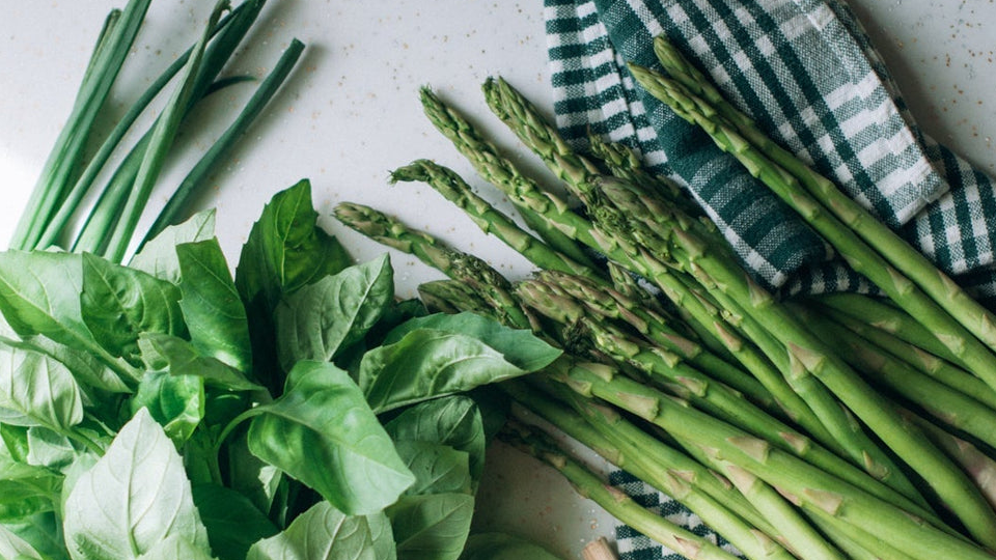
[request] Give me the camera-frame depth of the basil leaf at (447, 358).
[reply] I'd estimate 531 mm.
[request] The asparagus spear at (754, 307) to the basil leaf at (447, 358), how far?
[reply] 101 mm or so.
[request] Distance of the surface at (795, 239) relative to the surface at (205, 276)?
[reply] It's about 193 mm.
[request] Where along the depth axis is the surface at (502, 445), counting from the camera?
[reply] Maybe 594 mm.
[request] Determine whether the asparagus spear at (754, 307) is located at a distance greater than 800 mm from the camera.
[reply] no
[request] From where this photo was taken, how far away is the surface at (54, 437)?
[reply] The depth is 536 mm.
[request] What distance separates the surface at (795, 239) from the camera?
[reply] About 553 mm from the camera.
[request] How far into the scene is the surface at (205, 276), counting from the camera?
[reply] Roughly 516 mm.
